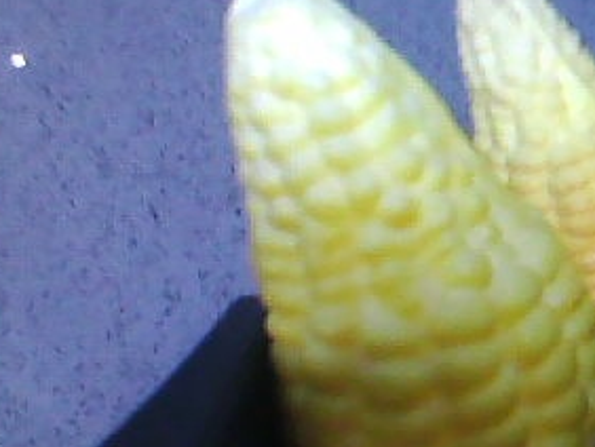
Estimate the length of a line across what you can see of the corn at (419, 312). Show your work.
Real span ~ 3.1 cm
Opposite edges: (272, 337), (582, 285)
Apparent span = sqrt((582 - 272)**2 + (337 - 285)**2) = 314 px
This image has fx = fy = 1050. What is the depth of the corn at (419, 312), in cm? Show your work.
Depth = focal length * real span / apparent span = 1050 * 3.1 / 314 = 10.4 cm
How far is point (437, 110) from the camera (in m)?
0.106
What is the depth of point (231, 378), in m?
0.097
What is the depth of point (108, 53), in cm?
41.4
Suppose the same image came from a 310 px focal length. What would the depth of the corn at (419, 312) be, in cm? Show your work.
Depth = focal length * real span / apparent span = 310 * 3.1 / 314 = 3.1 cm
